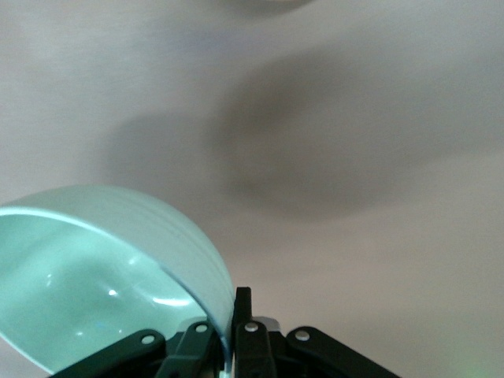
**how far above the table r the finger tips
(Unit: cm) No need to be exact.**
Around 12 centimetres

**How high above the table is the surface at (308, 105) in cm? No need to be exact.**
Around 0 centimetres

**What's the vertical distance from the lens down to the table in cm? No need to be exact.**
Around 22 centimetres

